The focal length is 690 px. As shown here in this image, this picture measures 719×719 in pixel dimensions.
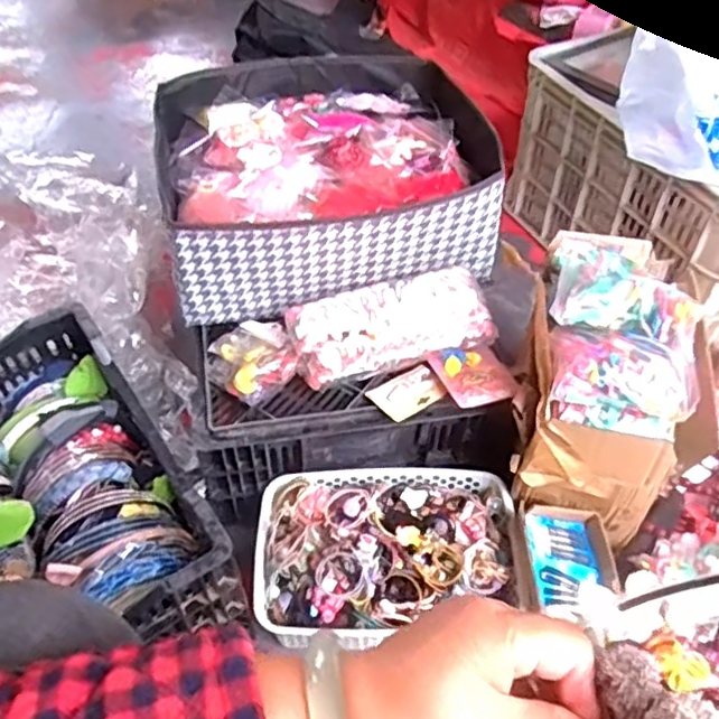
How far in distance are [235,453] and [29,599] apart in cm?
44.3

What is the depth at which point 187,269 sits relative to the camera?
0.78 m

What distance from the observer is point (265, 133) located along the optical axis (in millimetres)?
859

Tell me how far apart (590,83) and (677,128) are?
259mm

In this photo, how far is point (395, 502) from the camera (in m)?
0.83

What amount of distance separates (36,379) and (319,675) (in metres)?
0.70

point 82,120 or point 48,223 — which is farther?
point 82,120

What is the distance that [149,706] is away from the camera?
0.825ft

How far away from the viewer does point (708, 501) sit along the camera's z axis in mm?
943

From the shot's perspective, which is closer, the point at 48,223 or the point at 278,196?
the point at 278,196

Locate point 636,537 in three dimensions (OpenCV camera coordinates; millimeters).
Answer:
(337, 216, 838)

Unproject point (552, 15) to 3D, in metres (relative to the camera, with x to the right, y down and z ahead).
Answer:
(0.437, -0.780, 1.558)

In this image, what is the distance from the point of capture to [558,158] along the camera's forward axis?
119.2 centimetres

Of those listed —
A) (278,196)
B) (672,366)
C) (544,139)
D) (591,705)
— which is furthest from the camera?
(544,139)

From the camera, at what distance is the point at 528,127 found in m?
1.21

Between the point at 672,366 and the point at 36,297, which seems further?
the point at 36,297

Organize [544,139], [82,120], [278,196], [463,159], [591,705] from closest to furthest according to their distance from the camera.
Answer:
[591,705] → [278,196] → [463,159] → [544,139] → [82,120]

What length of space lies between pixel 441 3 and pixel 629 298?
1.41 meters

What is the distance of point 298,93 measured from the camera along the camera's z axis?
1004 mm

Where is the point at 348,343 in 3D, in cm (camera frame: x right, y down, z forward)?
(-1.2, -1.8, 77.7)

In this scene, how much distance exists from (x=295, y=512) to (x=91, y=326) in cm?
32.5

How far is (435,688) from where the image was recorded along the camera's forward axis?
257 mm

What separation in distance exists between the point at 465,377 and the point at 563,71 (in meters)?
0.61
